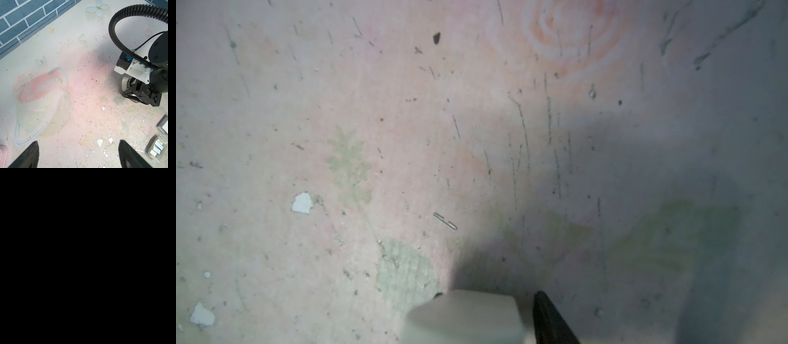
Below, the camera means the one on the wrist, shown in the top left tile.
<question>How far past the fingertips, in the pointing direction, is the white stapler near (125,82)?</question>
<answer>0.229 metres along the approach axis.</answer>
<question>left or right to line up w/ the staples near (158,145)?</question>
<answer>Looks like right.</answer>
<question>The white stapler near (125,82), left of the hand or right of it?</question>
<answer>From what I can see, right.</answer>
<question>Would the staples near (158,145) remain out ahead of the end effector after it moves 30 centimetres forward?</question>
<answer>nope</answer>
